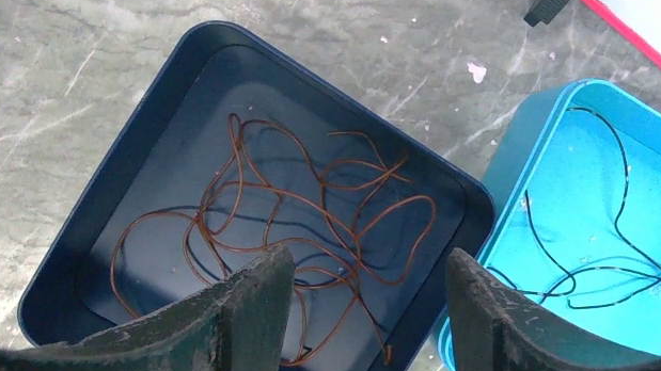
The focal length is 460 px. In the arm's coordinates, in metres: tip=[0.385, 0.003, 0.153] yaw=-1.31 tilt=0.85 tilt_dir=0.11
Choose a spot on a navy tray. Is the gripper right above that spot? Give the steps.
Navy tray: at (226, 75)
Spot straight below the gripper: (341, 217)
Offset right in the image ≈ -0.067 m
Offset up in the image ≈ 0.085 m
Image right, in the arm's axes = (cos(yaw), sin(yaw)) = (cos(-1.31), sin(-1.31)) = (0.258, -0.966)
Image up, in the arm's axes = (-sin(yaw), cos(yaw)) = (0.966, 0.258)
Move = offset right × image right + offset up × image up = -0.067 × (0.258, -0.966) + 0.085 × (0.966, 0.258) = (0.065, 0.087) m
New position = tip + move = (0.385, 0.003) + (0.065, 0.087) = (0.450, 0.090) m
Length of the move = √(0.065² + 0.087²) = 0.109 m
Lined up (within 0.02 m)? 0.109 ≥ 0.02, so no
